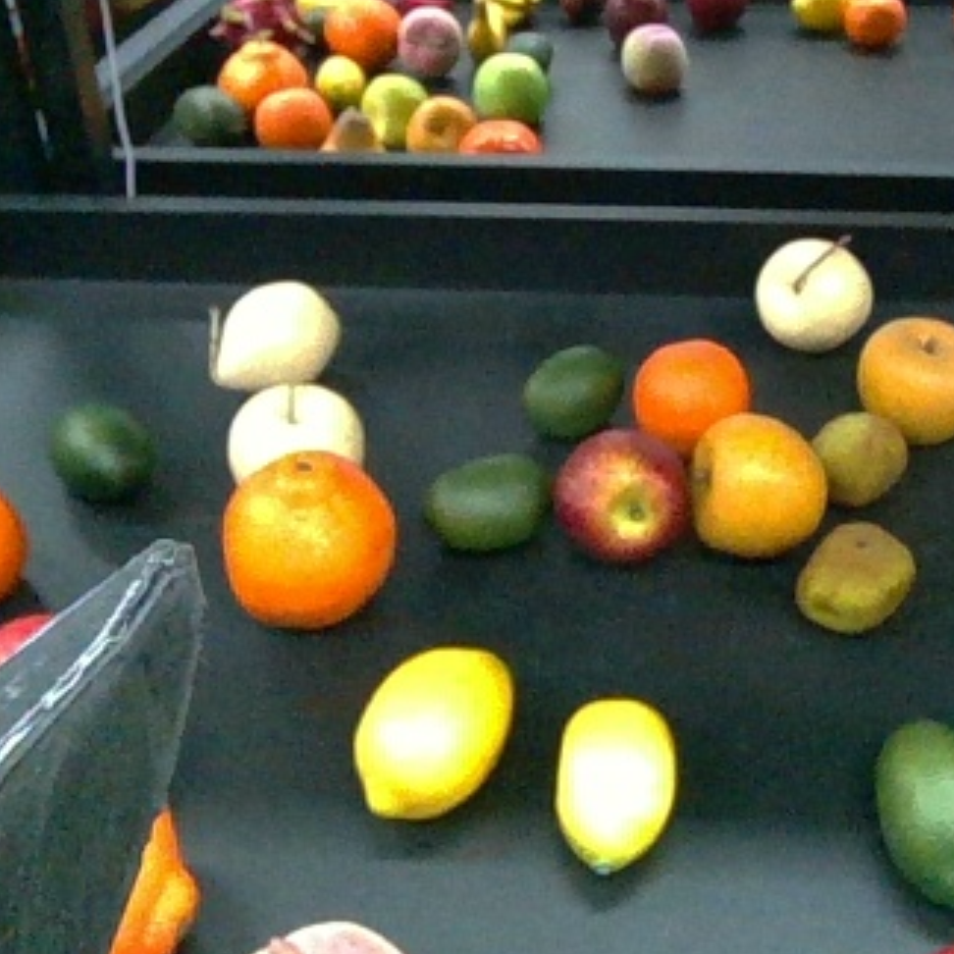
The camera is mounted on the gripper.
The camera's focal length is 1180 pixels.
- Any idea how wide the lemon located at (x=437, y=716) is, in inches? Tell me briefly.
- I'd say 2.8 inches.
